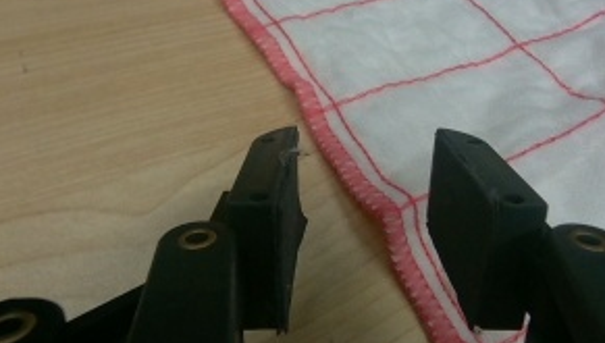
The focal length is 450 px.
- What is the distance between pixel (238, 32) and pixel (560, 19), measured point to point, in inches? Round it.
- Around 5 in
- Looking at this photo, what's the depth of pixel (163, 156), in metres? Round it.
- Around 0.15 m
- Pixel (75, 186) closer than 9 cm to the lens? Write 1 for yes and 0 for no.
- 0
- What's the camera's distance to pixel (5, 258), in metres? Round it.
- Around 0.13 m
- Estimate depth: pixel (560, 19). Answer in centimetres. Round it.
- Around 19 cm
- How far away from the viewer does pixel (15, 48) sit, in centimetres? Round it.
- Around 17 cm
